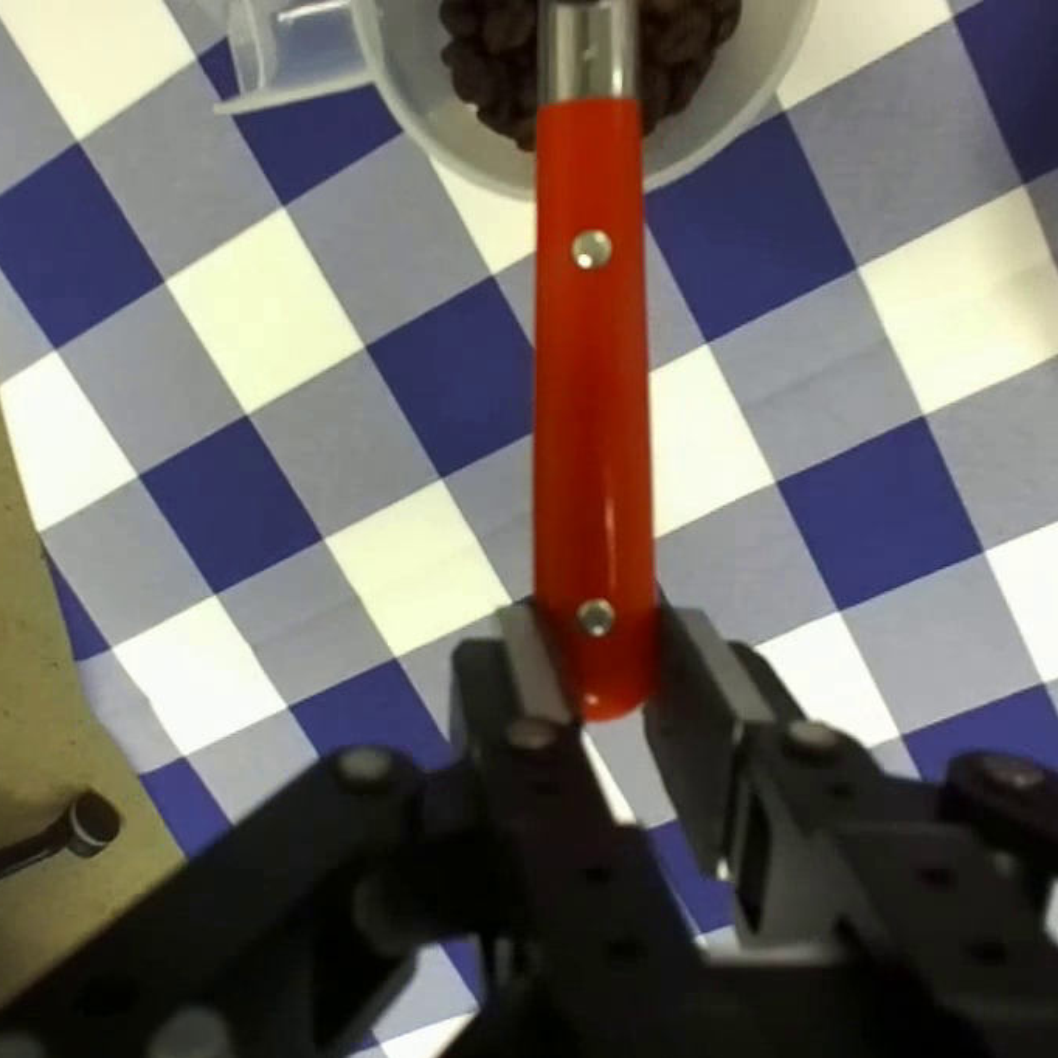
40 mm of clearance, enough for the handle at (591, 357)? Yes.
